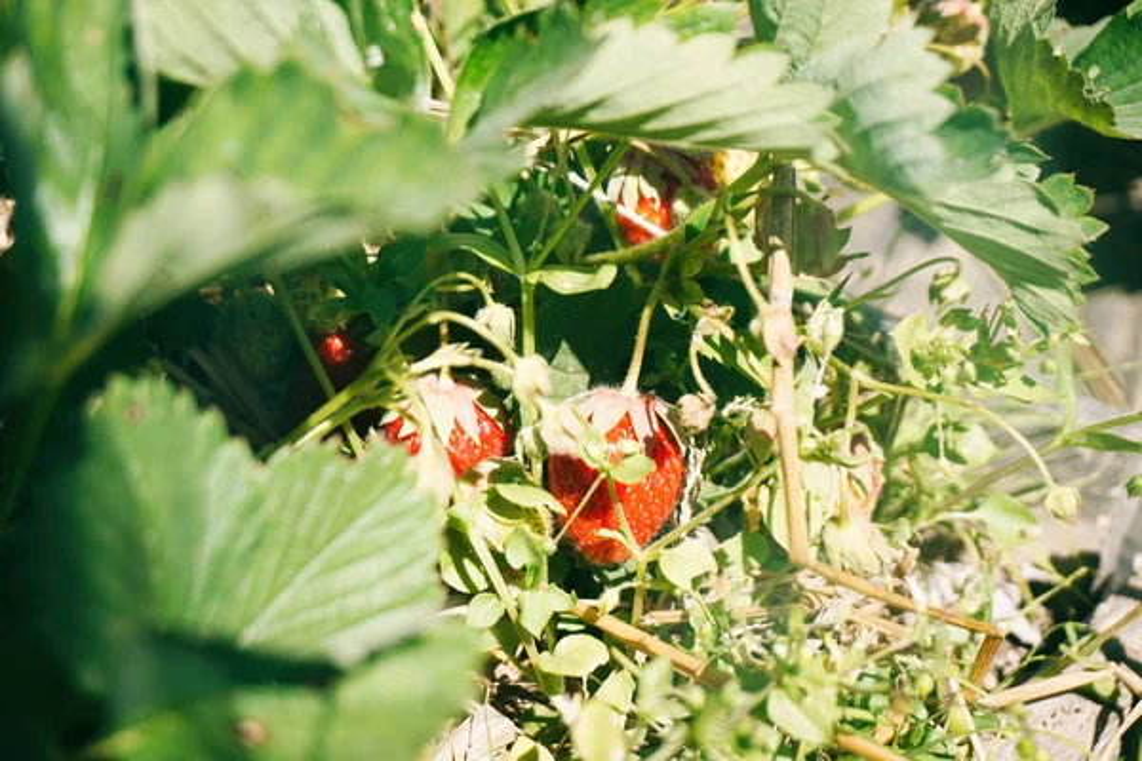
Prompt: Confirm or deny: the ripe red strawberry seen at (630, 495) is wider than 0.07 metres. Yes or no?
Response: No.

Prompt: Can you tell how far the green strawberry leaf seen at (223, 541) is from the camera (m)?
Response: 0.240 metres.

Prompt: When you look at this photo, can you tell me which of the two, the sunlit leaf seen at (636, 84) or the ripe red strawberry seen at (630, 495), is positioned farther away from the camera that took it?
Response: The ripe red strawberry.

